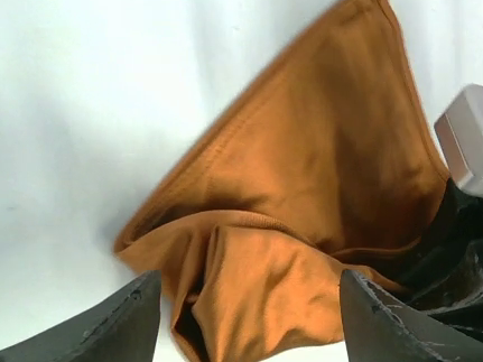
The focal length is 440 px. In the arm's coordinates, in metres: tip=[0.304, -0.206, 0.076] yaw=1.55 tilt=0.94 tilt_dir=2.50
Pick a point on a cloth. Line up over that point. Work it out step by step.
Cloth: pixel (316, 179)
Spot straight below the gripper: (160, 247)
Error right in the image ≈ 0.103 m
Error up in the image ≈ 0.025 m
Image right, in the arm's axes = (cos(yaw), sin(yaw)) = (cos(1.55), sin(1.55)) = (0.021, 1.000)
Image up, in the arm's axes = (-sin(yaw), cos(yaw)) = (-1.000, 0.021)
Move = error right × image right + error up × image up = 0.103 × (0.021, 1.000) + 0.025 × (-1.000, 0.021) = (-0.023, 0.104) m
Goal = tip + move = (0.304, -0.206) + (-0.023, 0.104) = (0.281, -0.102) m
Distance to move = √((-0.023)² + 0.104²) = 0.107 m
Lined up before moving (within 0.02 m)? 0.107 ≥ 0.02, so no
